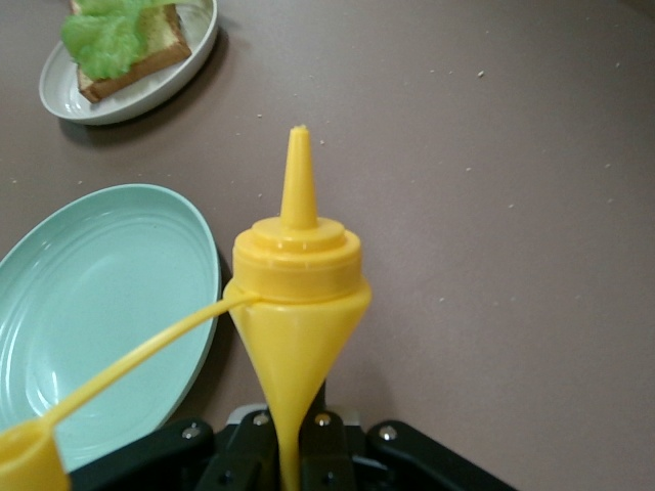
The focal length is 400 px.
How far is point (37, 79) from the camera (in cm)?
45.8
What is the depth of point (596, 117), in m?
0.247
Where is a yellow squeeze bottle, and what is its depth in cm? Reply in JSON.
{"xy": [297, 260], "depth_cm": 10.7}
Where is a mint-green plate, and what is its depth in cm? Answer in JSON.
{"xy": [121, 263], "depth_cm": 28.8}
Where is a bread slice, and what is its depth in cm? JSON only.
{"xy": [167, 50], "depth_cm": 37.7}
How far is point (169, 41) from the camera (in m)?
0.377
